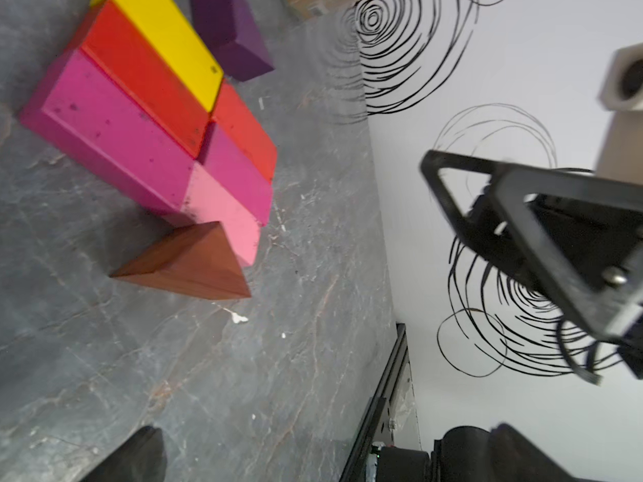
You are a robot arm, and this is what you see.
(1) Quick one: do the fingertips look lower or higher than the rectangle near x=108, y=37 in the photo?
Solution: Lower
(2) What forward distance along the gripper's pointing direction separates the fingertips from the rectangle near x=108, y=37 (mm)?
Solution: ~90 mm
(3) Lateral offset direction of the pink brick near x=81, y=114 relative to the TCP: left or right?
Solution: Left
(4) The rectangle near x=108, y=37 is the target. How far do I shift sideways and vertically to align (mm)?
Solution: Left 82 mm / up 95 mm
